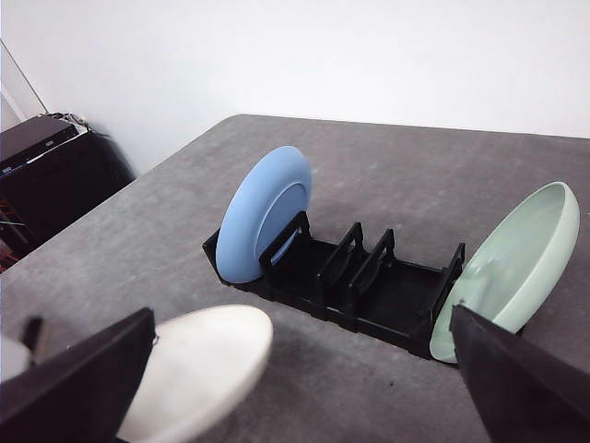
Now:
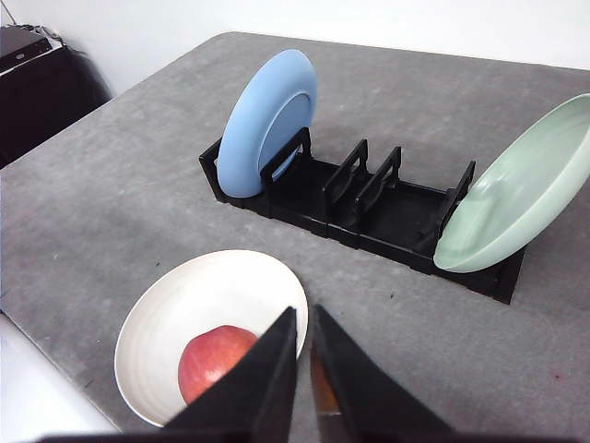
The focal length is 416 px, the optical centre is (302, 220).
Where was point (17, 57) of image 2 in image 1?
[47, 144]
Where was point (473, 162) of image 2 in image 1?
[462, 244]
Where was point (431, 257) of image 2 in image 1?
[428, 344]
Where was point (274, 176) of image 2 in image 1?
[273, 260]
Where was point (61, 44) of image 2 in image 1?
[86, 129]
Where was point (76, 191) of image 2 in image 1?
[91, 278]
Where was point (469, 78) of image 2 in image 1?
[462, 151]
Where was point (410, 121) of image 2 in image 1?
[406, 196]
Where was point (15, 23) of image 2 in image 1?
[47, 112]
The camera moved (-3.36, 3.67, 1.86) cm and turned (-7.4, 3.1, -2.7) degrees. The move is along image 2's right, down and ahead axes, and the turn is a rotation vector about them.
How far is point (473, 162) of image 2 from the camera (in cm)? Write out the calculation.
Match in image 1: (462, 244)
Lens distortion: small
Without the rotation = (462, 244) rotated by (7.4, -3.1, 2.7) degrees = (437, 197)
Shift in x = 437 - 473 = -36 px
Pixels from centre = 437 - 302 = 135 px
Depth = (focal length · move right - pixels from centre · move ahead) / shift = (416 · (-3.36) - 135 · 1.86) / (-36) = (-1397.76 - 251.1) / (-36) = -1648.86 / (-36) = 45.8 cm
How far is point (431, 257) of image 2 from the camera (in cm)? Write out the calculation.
Match in image 1: (428, 344)
Lens distortion: small
Without the rotation = (428, 344) rotated by (7.4, -3.1, 2.7) degrees = (396, 291)
Shift in x = 396 - 431 = -35 px
Pixels from centre = 396 - 302 = 94 px
Depth = (focal length · move right - pixels from centre · move ahead) / shift = (416 · (-3.36) - 94 · 1.86) / (-35) = (-1397.76 - 174.84) / (-35) = -1572.6 / (-35) = 44.9 cm
